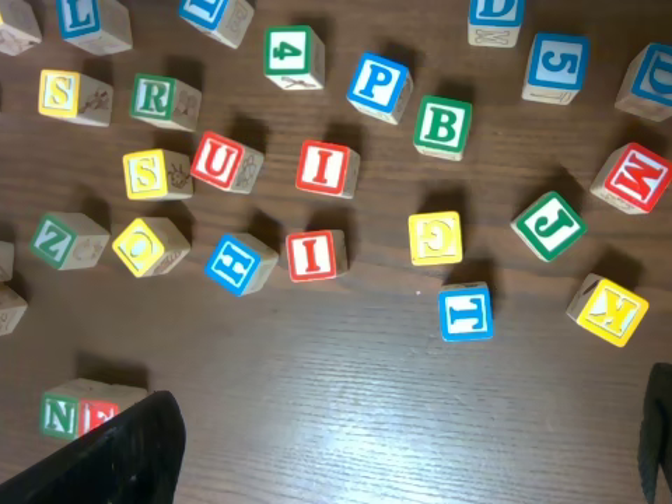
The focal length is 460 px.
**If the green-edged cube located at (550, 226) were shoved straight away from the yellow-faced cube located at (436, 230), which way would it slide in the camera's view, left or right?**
Right.

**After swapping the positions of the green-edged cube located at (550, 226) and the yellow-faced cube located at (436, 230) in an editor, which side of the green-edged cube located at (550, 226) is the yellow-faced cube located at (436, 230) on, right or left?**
Right.

